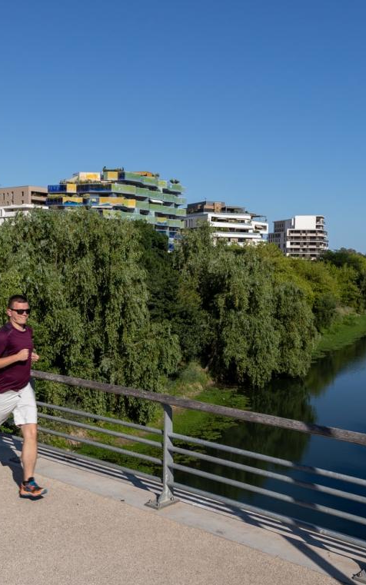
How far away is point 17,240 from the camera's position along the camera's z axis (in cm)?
2454

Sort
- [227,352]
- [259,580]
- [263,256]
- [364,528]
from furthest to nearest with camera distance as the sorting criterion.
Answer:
[263,256]
[227,352]
[364,528]
[259,580]

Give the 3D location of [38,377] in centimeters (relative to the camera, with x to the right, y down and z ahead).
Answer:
(-145, 85, 672)

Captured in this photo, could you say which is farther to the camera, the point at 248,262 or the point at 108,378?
the point at 248,262

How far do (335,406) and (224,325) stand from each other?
716 cm

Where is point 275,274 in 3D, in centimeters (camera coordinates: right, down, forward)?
(701, -140, 5110)

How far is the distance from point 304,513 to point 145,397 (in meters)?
17.2

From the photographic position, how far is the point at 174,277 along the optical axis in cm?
3857

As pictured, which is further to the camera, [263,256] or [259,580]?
[263,256]

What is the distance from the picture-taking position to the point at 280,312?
130 ft

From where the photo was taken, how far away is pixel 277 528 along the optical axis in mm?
5272

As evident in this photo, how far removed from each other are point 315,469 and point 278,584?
2.78ft

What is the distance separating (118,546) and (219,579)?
2.86 feet

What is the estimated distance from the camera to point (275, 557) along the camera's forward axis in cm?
469

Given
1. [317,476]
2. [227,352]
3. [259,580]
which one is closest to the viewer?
[259,580]

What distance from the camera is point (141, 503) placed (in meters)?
5.73

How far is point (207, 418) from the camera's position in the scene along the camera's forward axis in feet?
102

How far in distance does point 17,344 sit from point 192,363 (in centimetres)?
3142

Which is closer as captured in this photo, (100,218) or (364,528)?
(364,528)

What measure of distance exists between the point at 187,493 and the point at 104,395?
64.4ft

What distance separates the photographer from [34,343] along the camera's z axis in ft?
76.1

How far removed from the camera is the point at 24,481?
577 cm

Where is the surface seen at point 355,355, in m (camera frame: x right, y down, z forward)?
(13.64, 4.99, 53.52)
